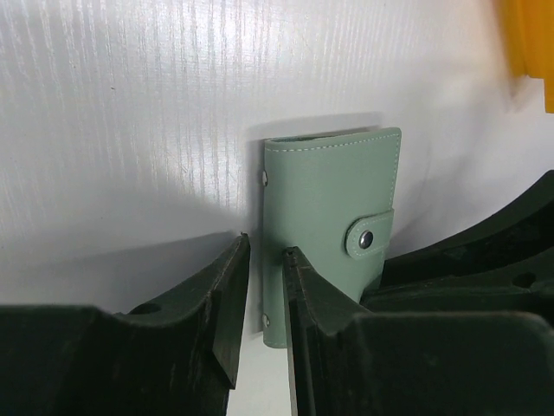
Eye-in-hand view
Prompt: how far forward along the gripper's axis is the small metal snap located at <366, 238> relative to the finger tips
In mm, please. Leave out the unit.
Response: 18

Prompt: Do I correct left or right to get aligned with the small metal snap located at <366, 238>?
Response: right

